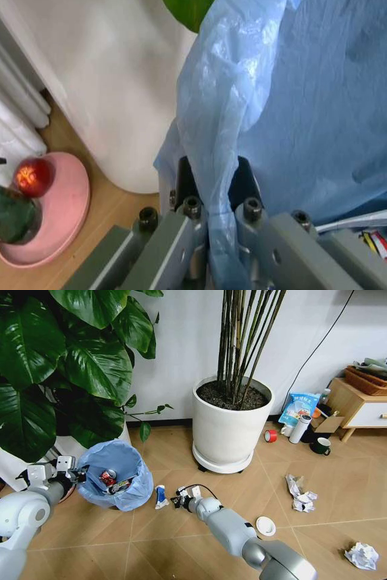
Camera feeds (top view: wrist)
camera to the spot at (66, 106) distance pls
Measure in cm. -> It's 35.9cm away.
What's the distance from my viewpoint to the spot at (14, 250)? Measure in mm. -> It's about 457mm away.
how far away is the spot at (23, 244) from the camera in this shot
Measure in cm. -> Estimated at 45.9cm.
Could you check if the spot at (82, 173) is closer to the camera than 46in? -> Yes
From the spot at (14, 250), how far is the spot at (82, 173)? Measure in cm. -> About 17.9cm apart.
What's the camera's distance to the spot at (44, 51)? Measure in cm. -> It's roughly 27.4cm from the lens.
